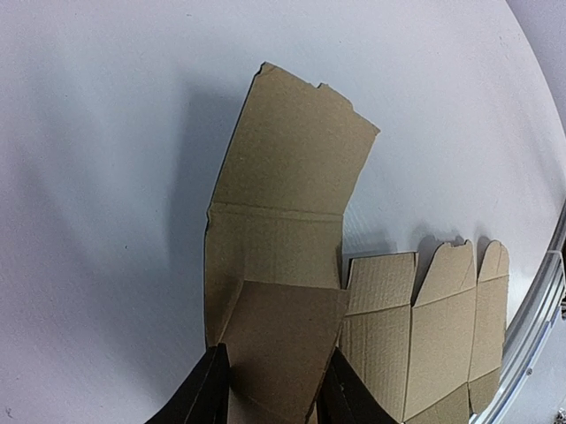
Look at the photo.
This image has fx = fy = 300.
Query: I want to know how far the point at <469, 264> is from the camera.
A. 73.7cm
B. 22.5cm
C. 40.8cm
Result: B
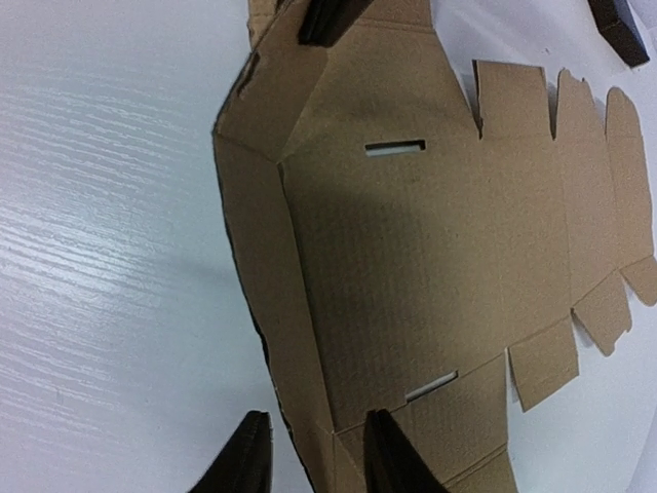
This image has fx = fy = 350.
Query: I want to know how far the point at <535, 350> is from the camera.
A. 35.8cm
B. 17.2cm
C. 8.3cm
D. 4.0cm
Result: B
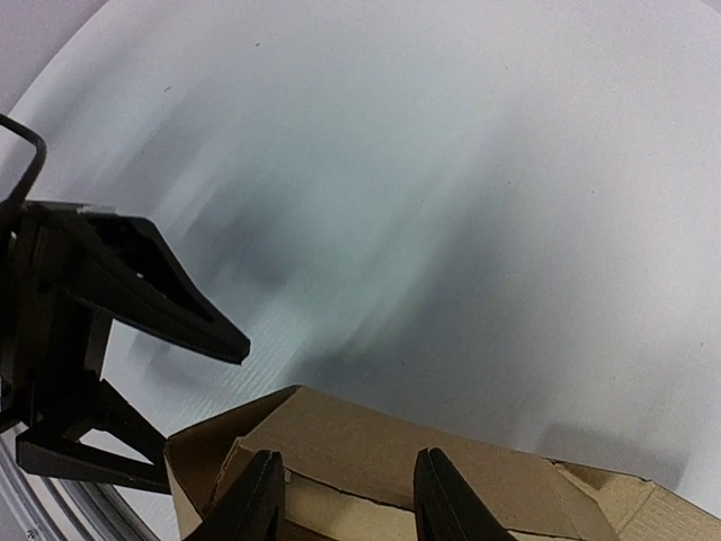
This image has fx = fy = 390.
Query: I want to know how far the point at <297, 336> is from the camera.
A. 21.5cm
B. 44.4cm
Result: A
